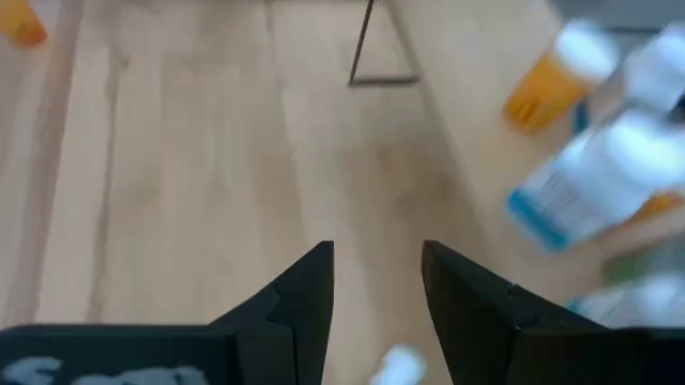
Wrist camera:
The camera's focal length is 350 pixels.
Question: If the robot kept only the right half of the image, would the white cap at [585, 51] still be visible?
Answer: yes

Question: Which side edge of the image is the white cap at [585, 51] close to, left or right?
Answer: right

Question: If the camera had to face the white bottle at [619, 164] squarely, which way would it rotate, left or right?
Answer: right

